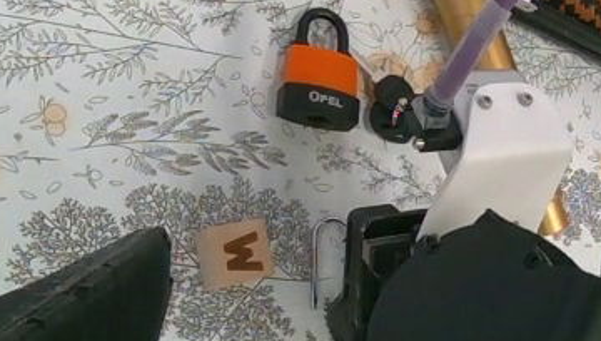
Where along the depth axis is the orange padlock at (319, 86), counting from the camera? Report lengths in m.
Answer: 0.403m
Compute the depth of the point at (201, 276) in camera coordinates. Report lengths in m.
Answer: 0.376m
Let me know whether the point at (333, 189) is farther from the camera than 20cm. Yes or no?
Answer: yes
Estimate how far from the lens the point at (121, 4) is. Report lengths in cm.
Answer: 40.0cm
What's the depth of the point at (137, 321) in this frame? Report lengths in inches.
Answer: 5.3in
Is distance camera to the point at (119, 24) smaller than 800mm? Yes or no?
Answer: yes
